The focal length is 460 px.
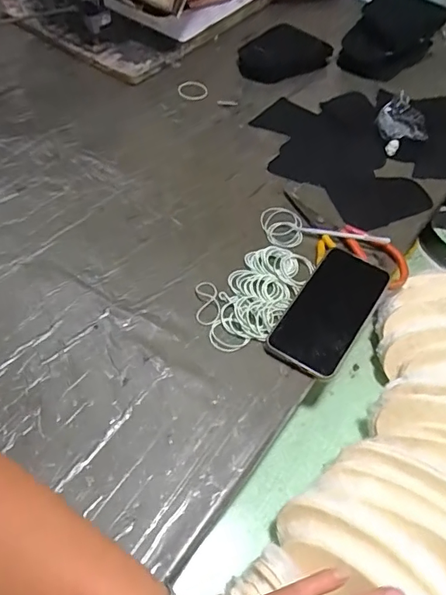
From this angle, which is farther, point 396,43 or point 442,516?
point 396,43

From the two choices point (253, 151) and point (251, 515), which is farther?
point (253, 151)

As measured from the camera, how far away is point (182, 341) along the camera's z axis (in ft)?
1.574

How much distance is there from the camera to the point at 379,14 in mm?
858

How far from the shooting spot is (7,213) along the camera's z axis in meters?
0.572

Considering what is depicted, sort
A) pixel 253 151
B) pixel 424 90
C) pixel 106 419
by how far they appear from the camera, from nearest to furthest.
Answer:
1. pixel 106 419
2. pixel 253 151
3. pixel 424 90

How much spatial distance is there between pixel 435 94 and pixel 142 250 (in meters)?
0.640

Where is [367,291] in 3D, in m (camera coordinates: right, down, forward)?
(0.153, -0.005, 0.513)

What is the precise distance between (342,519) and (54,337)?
1.049 feet

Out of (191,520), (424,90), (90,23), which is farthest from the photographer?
(424,90)

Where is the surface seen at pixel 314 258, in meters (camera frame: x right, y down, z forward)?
(0.109, -0.045, 0.576)

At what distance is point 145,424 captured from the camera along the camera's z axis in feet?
1.375

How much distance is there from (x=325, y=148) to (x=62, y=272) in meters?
0.427

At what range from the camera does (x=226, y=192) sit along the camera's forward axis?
2.096 ft

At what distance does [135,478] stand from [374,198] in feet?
1.675

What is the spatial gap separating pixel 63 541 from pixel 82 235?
386mm

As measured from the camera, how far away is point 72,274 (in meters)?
0.523

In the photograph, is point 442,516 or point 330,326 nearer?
point 442,516

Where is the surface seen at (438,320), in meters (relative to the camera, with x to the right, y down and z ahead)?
(0.229, 0.027, 0.516)

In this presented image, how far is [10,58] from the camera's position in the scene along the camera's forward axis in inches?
30.12

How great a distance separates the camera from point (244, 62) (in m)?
0.835

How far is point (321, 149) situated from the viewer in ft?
2.353

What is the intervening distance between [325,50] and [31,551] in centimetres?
90.0
